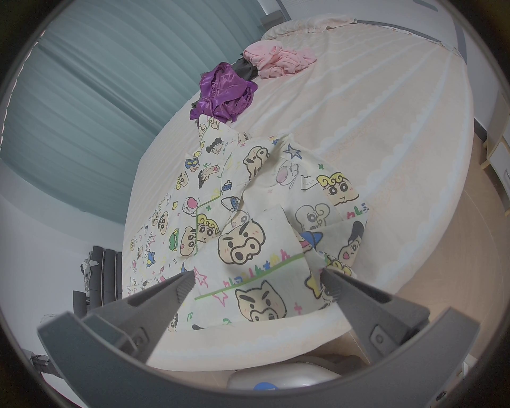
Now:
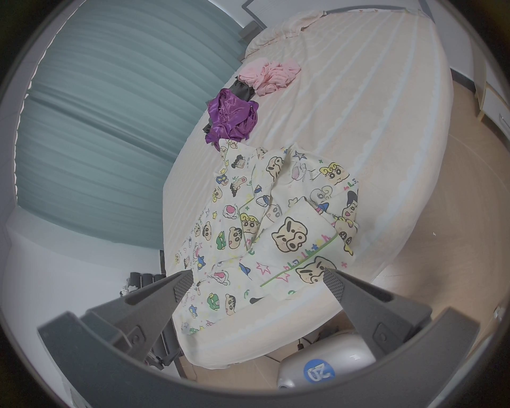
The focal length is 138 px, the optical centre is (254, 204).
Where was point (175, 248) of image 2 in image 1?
[133, 233]
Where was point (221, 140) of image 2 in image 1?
[202, 116]
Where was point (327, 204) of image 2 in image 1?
[319, 235]
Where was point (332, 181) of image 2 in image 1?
[333, 199]
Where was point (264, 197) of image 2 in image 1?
[233, 198]
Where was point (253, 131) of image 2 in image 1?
[242, 114]
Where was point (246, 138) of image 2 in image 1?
[233, 120]
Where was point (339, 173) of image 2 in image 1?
[344, 189]
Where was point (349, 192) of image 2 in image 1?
[355, 223]
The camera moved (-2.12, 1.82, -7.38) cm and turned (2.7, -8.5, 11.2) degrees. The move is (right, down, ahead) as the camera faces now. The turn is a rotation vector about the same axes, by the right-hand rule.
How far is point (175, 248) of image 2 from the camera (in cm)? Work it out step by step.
In image 1: (133, 233)
Lens distortion: too large to triangulate
Depth ≈ 57.8 cm
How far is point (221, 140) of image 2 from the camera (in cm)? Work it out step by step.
In image 1: (202, 116)
Lens distortion: too large to triangulate
Depth ≈ 40.2 cm
